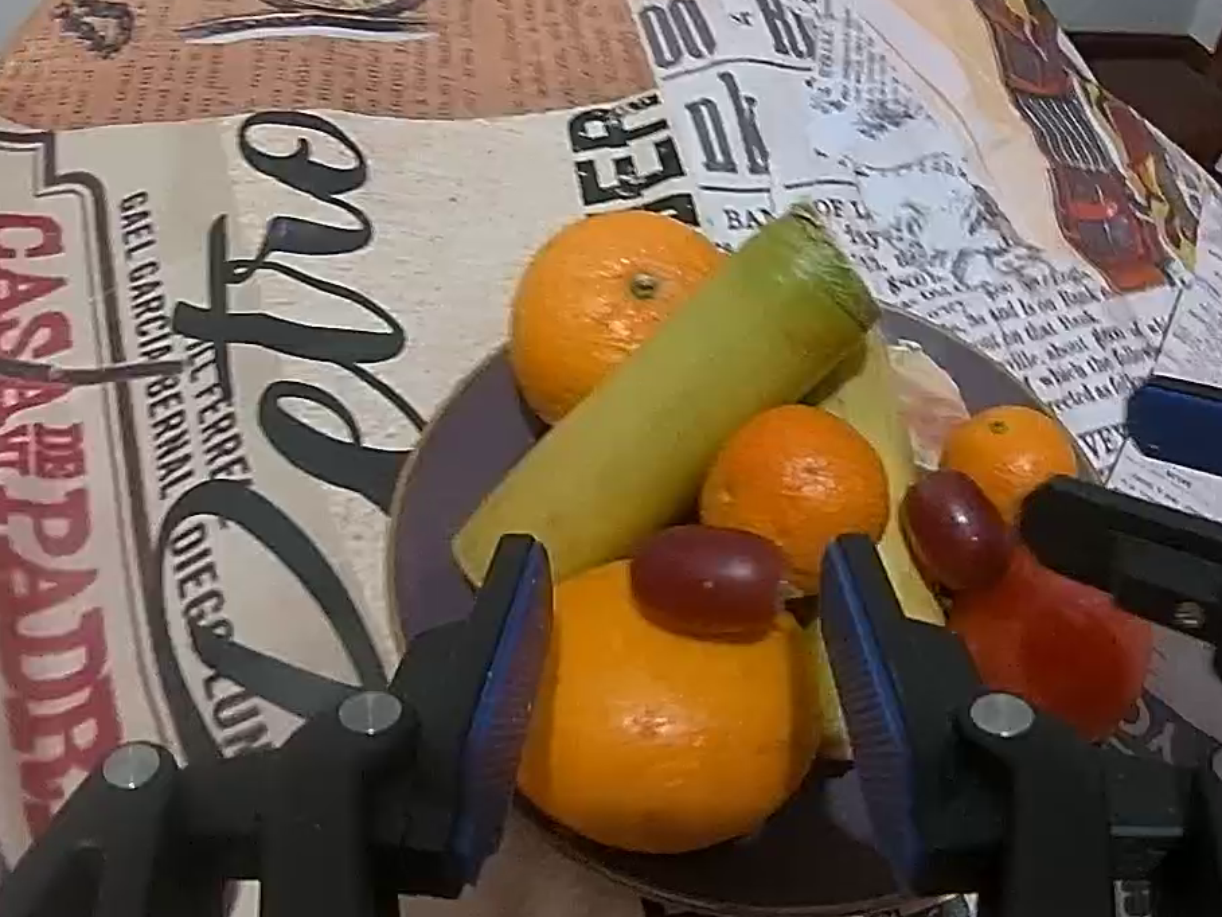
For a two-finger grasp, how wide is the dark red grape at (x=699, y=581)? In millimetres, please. About 27 mm
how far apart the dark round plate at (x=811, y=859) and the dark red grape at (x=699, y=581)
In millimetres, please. About 71 mm
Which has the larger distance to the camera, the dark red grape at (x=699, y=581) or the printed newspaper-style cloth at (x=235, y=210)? The printed newspaper-style cloth
